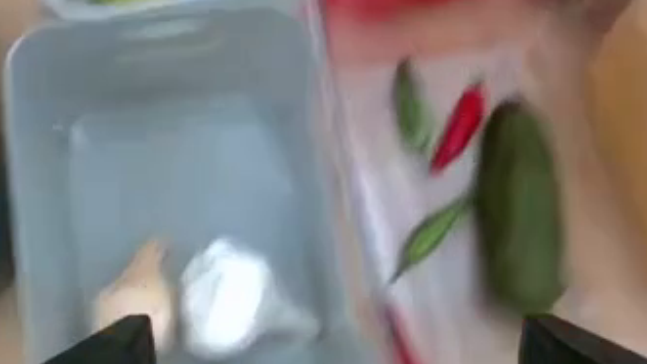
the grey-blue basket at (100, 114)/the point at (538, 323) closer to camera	the point at (538, 323)
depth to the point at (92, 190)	13 inches
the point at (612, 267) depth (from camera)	15 inches
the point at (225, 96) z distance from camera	14 inches
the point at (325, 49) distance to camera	15 inches
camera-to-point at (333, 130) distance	15 inches
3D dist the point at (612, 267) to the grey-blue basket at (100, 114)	12 inches
